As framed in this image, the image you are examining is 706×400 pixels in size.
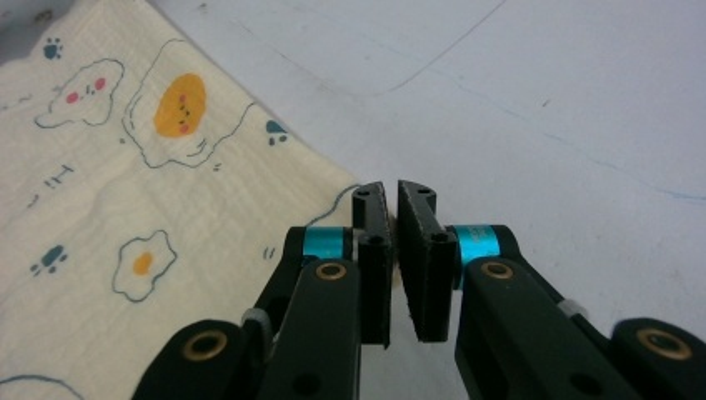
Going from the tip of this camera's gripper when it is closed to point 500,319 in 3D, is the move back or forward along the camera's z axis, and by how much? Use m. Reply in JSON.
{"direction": "back", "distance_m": 0.055}

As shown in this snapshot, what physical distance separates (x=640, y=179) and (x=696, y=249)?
0.027 metres

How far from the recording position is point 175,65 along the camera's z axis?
213 millimetres

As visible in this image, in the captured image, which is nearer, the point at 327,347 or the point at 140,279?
the point at 327,347

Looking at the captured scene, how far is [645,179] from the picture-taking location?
125 millimetres

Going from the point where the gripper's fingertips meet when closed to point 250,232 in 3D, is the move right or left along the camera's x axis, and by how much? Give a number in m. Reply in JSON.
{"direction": "left", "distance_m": 0.050}

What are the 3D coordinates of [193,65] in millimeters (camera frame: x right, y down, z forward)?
(-91, -78, 208)

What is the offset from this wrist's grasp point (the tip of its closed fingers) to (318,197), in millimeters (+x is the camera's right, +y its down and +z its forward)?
(-22, -10, 30)

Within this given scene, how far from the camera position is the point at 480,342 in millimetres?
66

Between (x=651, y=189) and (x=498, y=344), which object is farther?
(x=651, y=189)

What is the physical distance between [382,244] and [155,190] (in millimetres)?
134

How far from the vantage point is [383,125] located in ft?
0.526

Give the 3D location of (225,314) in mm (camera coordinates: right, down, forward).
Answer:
(-44, 40, 127)

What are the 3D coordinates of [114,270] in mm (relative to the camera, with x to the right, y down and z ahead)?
(-100, 29, 151)

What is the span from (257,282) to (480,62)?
0.453ft

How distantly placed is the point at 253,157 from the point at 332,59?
0.068 metres

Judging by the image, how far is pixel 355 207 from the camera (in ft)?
0.329

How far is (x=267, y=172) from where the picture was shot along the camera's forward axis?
0.161 meters

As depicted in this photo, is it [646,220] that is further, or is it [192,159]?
[192,159]

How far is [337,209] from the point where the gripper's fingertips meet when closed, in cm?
2.8

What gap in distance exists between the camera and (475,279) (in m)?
0.068

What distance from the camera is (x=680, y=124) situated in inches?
5.22

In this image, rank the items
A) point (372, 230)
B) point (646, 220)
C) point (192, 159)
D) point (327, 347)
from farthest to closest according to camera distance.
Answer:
point (192, 159)
point (646, 220)
point (372, 230)
point (327, 347)

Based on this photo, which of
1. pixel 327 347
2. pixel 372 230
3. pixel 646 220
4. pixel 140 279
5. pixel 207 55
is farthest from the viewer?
pixel 207 55

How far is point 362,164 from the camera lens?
0.153m

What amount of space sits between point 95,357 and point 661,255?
0.198 meters

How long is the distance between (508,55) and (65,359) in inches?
8.75
